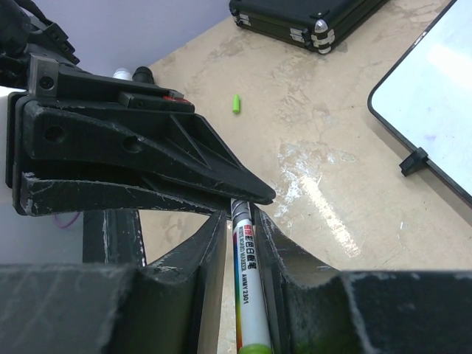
gripper lateral delta to the whiteboard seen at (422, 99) = 21.3 centimeters right.
gripper lateral delta to the marker seen at (253, 337) = 0.5 centimeters right.
gripper advance to level with the whiteboard = 20.7 centimeters.
